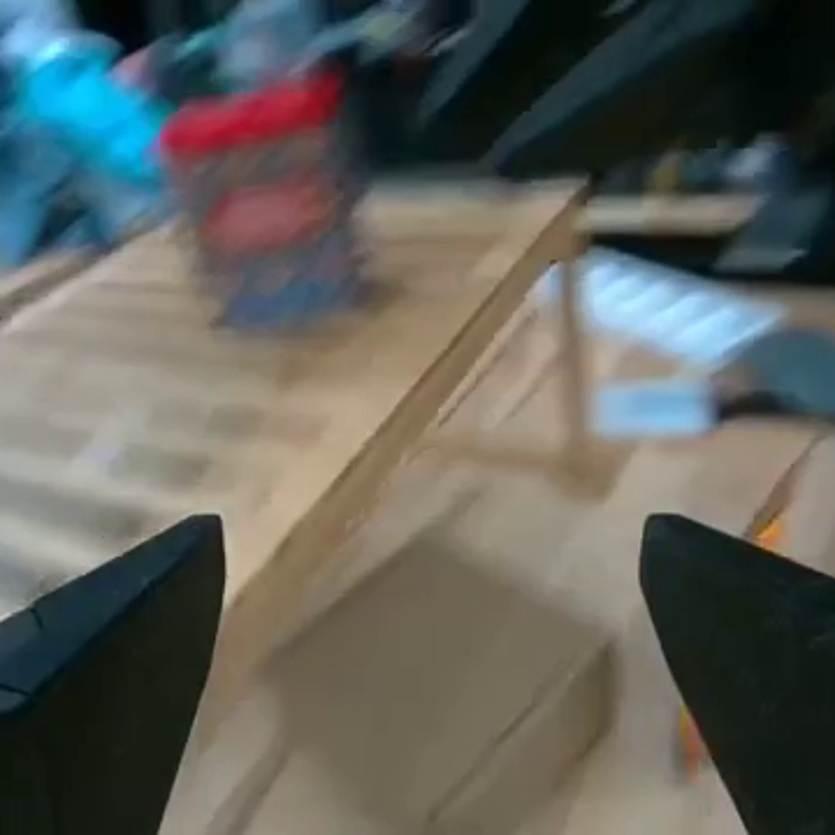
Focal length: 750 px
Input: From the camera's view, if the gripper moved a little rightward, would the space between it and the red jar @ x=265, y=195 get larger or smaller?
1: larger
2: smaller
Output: 1
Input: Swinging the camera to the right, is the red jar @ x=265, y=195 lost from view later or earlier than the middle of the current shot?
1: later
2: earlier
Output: 2
